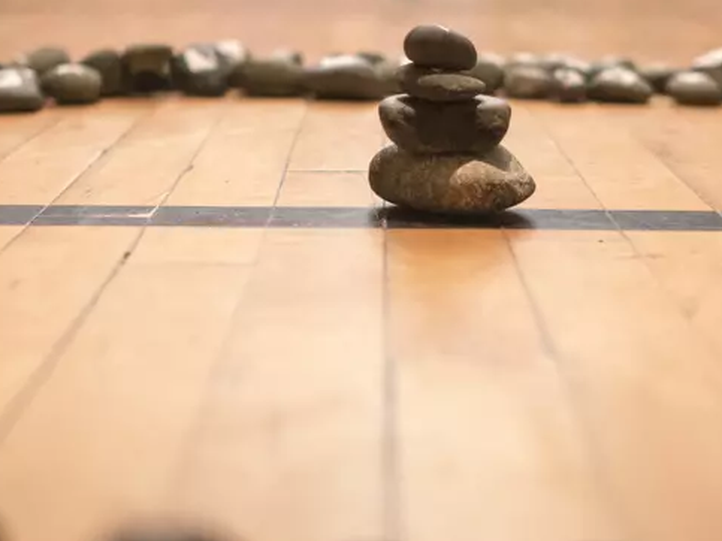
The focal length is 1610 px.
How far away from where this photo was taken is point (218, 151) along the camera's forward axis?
2245 mm

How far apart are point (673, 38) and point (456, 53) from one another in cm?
212

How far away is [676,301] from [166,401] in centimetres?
50

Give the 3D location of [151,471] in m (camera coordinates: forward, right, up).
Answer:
(1.03, -0.13, -0.13)

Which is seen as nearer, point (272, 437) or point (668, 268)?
point (272, 437)

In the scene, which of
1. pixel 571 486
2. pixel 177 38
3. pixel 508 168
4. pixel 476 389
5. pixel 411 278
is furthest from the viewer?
pixel 177 38

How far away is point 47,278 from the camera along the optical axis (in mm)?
1507

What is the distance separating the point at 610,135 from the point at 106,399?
1408mm

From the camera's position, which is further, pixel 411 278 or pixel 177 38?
pixel 177 38

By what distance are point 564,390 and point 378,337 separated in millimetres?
192

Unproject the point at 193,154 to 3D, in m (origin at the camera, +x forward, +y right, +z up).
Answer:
(2.21, -0.23, 0.16)

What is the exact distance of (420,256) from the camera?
161cm

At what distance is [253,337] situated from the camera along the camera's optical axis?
1.31m

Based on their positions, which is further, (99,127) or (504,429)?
(99,127)

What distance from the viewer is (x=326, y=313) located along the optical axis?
54.5 inches

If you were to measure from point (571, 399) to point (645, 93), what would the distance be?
170 cm

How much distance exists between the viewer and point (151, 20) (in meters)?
4.09

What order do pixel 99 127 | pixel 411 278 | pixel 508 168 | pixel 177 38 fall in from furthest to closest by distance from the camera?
pixel 177 38, pixel 99 127, pixel 508 168, pixel 411 278

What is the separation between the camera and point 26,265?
1558mm

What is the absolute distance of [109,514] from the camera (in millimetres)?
961

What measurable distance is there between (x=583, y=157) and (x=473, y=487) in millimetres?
1277

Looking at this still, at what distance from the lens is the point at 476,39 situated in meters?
3.66

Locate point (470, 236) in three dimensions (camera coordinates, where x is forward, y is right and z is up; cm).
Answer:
(169, 12, 4)
